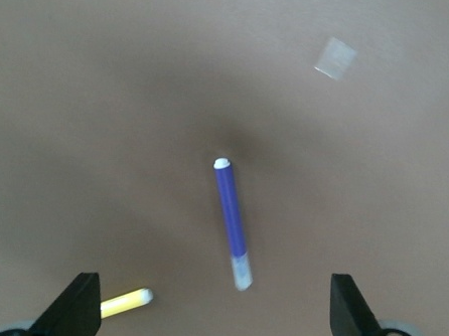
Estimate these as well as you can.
Q1. Distance from the jaw tips to the purple pen at column 231, row 221 along the approach axis, in centimeters? Reply in plain English.
A1. Estimated 19.8 cm.

Q2. Give the horizontal offset in the image from the fingertips to the purple pen at column 231, row 221. I need it in centimeters. Reply in plain English.
A2. Probably 0.1 cm right.

